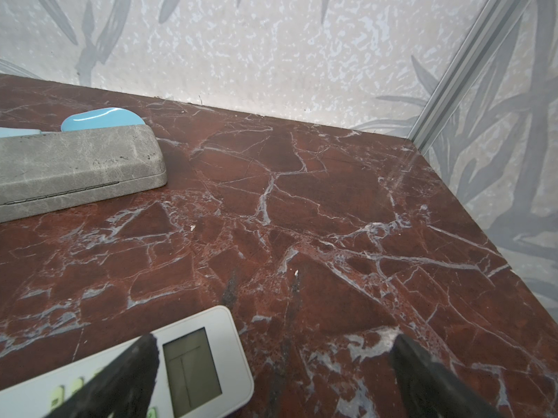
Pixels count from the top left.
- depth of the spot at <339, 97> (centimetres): 43.3
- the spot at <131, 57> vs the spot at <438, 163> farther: spot at <438, 163>
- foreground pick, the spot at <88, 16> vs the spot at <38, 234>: spot at <38, 234>
